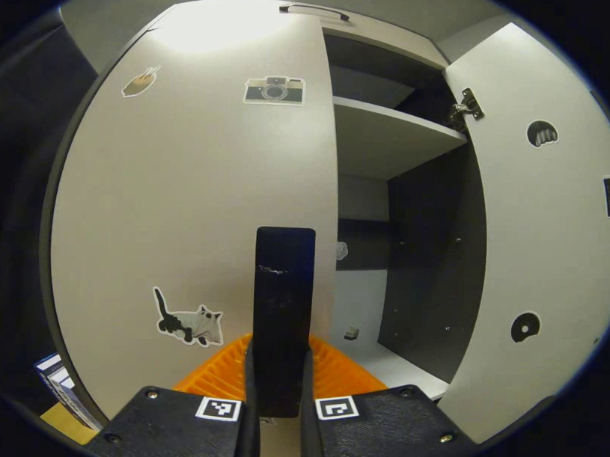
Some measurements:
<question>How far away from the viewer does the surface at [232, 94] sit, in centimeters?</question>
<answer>Maybe 16.2 centimeters.</answer>
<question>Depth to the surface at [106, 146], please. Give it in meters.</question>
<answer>About 0.136 meters from the camera.</answer>
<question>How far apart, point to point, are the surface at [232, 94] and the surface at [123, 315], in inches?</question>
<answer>I get 8.5 inches.</answer>
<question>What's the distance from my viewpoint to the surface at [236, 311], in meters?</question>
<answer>It's 0.142 meters away.</answer>
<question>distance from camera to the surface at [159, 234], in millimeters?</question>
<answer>It's 139 millimeters away.</answer>
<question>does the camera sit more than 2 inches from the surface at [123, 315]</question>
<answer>Yes.</answer>
